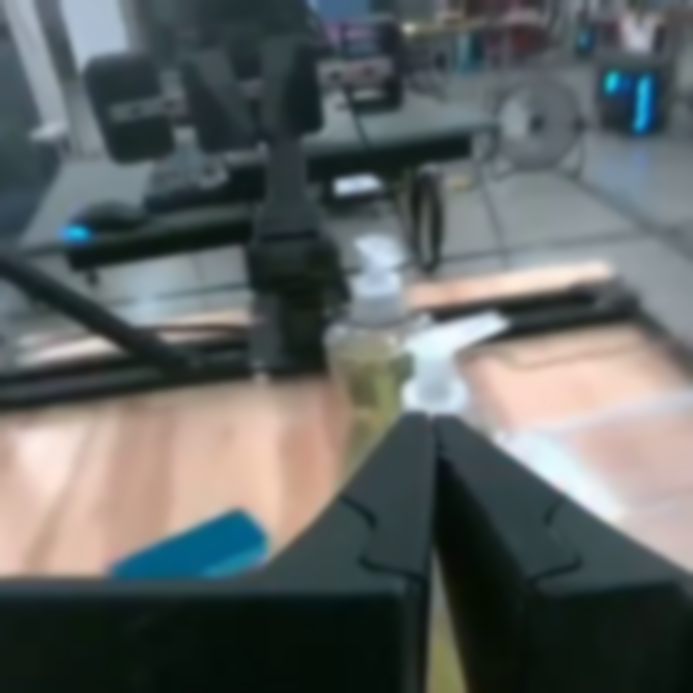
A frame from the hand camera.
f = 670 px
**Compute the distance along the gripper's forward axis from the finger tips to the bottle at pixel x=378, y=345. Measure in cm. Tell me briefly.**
Roughly 22.7cm.

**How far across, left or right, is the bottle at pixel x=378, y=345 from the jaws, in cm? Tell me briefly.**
From here, 0.4cm to the left.

